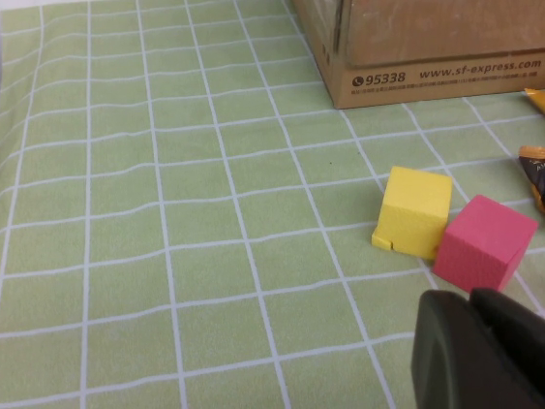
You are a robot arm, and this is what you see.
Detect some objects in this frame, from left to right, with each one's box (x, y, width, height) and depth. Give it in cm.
yellow block: [372, 167, 80, 93]; 34.2 cm
pink block: [433, 195, 105, 98]; 31.7 cm

